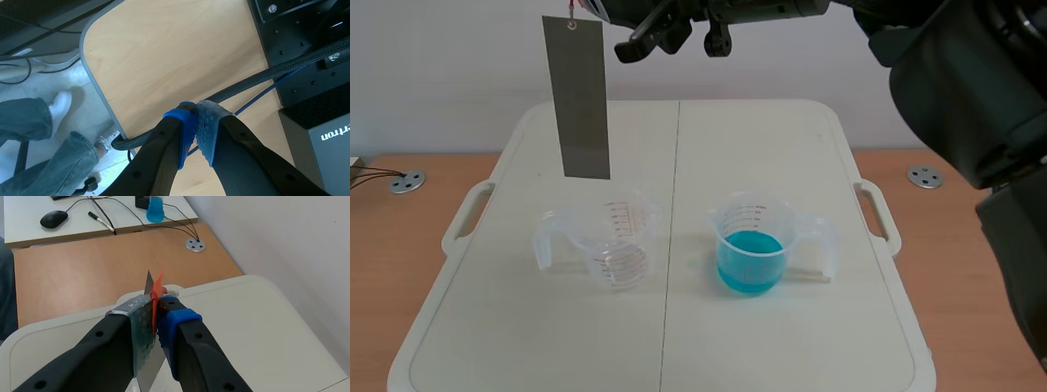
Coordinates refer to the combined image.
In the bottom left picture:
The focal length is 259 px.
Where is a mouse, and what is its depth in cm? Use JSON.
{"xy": [53, 219], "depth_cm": 87.9}
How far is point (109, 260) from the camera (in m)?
0.84
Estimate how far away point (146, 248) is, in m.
0.89
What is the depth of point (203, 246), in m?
0.94
